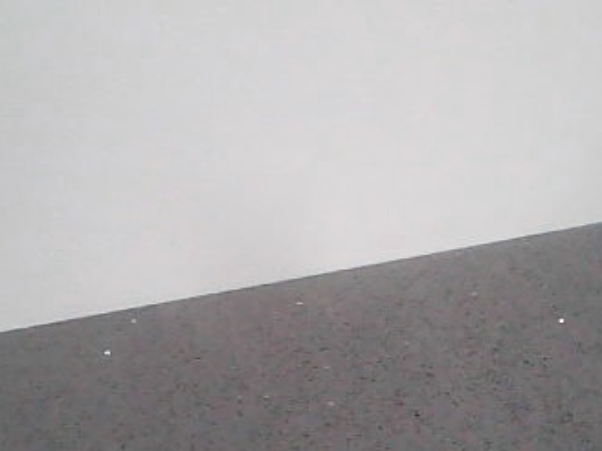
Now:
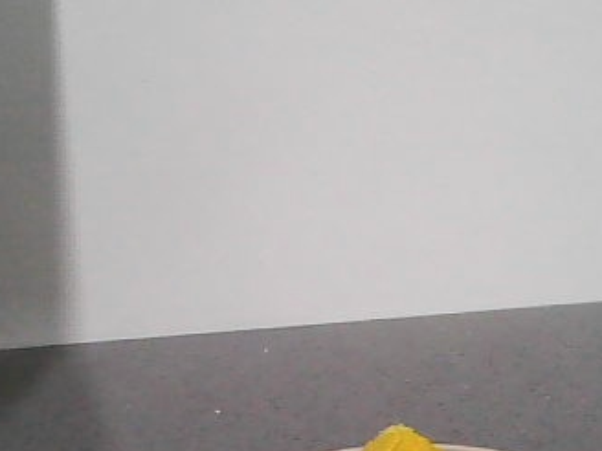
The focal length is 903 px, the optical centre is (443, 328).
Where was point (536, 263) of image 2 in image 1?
[393, 215]
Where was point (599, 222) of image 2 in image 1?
[456, 168]
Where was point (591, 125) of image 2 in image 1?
[440, 66]
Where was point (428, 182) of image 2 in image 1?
[264, 143]
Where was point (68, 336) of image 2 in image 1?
out of view
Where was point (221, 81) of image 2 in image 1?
out of view
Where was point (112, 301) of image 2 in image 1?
out of view
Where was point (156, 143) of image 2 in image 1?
out of view
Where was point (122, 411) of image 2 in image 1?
out of view
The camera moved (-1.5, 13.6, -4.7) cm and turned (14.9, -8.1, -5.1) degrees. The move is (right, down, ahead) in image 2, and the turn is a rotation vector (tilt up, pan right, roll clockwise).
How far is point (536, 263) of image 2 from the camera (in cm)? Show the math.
Same point in image 1: (393, 215)
Lens distortion: small
Without the rotation = (393, 215) rotated by (-14.9, 8.1, 5.1) degrees = (521, 453)
Disparity in y = 453 - 263 = 190 px
Pixels from centre = 453 - 328 = 125 px
Depth = (focal length × move down - pixels from centre × move ahead) / disparity = (903 × 13.6 - 125 × (-4.7)) / 190 = (12280.8 - (-587.5)) / 190 = 12868.3 / 190 = 67.7 cm
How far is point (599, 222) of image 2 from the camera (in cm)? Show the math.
Same point in image 1: (456, 168)
Lens distortion: small
Without the rotation = (456, 168) rotated by (-14.9, 8.1, 5.1) degrees = (588, 412)
Disparity in y = 412 - 222 = 190 px
Pixels from centre = 412 - 328 = 84 px
Depth = (focal length × move down - pixels from centre × move ahead) / disparity = (903 × 13.6 - 84 × (-4.7)) / 190 = (12280.8 - (-394.8)) / 190 = 12675.6 / 190 = 66.7 cm
